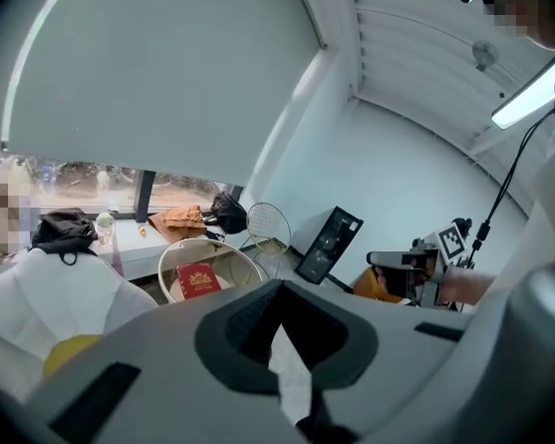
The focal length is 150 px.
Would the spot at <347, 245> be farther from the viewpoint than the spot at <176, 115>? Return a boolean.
true
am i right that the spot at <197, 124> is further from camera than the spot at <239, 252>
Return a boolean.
false
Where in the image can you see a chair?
<243, 263>
